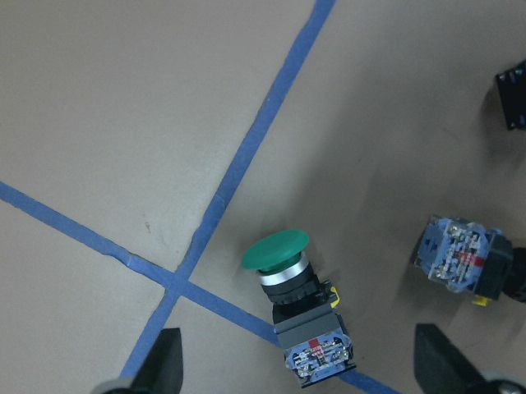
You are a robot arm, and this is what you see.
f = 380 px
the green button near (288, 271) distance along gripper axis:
37 mm
